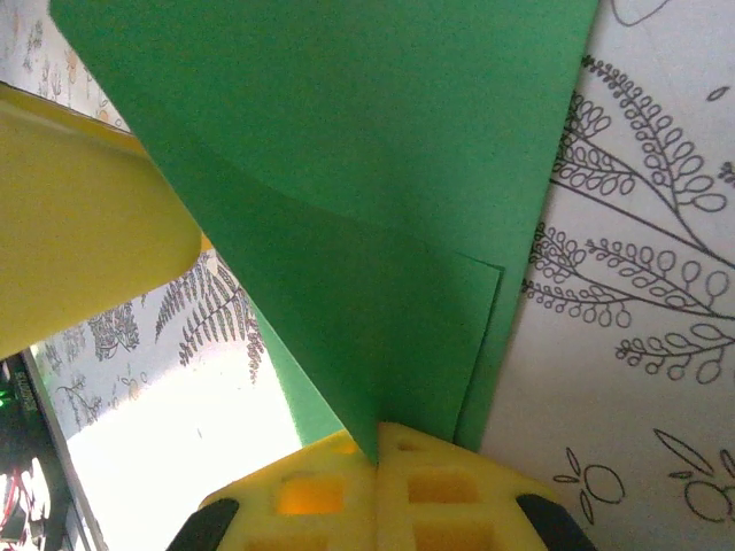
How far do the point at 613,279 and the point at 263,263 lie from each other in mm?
56

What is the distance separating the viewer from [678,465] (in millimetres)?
61

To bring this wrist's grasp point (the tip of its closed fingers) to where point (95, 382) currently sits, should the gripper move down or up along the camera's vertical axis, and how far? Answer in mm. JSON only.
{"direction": "down", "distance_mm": 20}

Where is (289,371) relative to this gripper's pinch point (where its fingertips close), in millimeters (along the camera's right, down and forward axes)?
(-21, -12, 18)

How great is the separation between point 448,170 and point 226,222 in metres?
0.039

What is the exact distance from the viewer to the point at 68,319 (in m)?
0.057

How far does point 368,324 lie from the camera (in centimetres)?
8.8

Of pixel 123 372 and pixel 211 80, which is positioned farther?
pixel 123 372

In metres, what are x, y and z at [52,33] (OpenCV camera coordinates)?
(-0.182, -0.138, 0.253)

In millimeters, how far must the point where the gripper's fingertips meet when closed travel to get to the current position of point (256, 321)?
53

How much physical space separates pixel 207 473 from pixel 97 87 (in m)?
0.181

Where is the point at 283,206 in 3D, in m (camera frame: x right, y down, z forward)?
(-0.016, -0.012, 0.081)

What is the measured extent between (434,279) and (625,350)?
33mm

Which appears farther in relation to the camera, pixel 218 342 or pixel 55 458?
pixel 55 458

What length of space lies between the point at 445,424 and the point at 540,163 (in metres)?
0.050

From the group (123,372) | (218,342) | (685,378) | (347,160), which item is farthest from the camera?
(123,372)

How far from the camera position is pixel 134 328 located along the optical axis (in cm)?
18.9

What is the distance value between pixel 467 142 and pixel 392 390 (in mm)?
49

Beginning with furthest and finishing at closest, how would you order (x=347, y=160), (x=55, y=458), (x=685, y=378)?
(x=55, y=458) > (x=347, y=160) > (x=685, y=378)

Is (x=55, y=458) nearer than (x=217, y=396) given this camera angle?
No

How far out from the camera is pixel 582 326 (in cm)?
6.9

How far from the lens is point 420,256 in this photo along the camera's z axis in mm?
83

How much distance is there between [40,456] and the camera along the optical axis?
0.286 meters

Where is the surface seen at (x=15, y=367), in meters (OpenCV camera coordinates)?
(-0.272, 0.071, 0.339)

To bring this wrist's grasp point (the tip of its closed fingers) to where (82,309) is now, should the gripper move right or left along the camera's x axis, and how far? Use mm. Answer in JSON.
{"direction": "left", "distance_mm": 39}

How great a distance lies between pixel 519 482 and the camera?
2.60 inches

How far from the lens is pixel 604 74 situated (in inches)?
2.56
